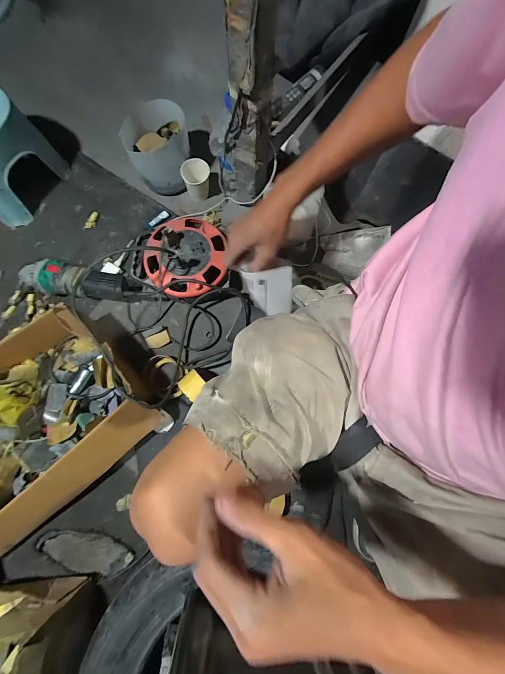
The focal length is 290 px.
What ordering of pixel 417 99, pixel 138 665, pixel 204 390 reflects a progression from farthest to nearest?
pixel 138 665 > pixel 204 390 > pixel 417 99

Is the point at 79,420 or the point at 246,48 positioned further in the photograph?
the point at 79,420

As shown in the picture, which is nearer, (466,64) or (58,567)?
(466,64)

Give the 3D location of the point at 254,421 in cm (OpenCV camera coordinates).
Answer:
(0.2, 8.9, 30.8)

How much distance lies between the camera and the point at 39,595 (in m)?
0.563

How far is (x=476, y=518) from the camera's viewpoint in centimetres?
33.4

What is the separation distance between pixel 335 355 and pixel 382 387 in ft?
0.214

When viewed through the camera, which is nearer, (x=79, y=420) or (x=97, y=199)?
(x=79, y=420)

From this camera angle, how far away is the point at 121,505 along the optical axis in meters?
0.652

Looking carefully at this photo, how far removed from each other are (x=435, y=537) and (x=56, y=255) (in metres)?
0.987

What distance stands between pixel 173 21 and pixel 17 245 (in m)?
0.898

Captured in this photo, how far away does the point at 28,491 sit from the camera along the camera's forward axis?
1.786 feet

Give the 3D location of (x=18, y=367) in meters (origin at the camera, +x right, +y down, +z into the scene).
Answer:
(-0.514, 0.067, 0.646)

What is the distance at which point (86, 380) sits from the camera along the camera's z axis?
27.11 inches

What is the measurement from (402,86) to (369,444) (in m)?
0.401

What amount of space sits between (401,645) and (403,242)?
1.113 ft

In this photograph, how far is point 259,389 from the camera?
1.077ft

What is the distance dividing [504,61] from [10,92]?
4.164ft

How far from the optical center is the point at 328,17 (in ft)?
2.578

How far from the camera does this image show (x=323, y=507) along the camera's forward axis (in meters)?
0.634

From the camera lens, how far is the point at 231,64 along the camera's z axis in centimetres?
43.3

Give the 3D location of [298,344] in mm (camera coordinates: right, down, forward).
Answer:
(56, 9, 352)

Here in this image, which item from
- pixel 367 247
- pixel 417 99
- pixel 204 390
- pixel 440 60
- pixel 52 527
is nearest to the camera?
pixel 440 60
